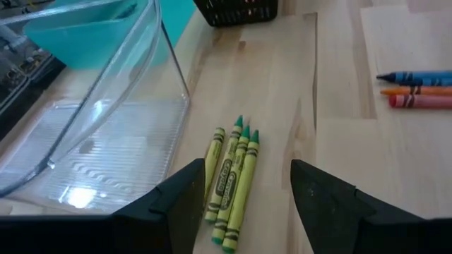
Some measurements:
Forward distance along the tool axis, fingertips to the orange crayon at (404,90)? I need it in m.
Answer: 0.077
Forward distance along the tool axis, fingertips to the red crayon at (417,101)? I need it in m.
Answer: 0.068
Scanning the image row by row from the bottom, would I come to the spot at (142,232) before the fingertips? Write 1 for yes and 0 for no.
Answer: 1
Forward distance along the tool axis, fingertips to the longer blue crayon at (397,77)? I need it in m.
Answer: 0.090
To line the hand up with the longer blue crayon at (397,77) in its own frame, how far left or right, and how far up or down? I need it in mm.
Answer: right by 127 / up by 32
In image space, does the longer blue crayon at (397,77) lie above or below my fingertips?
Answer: above
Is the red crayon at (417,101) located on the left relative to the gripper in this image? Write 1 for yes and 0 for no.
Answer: 0
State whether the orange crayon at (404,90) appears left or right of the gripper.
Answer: right
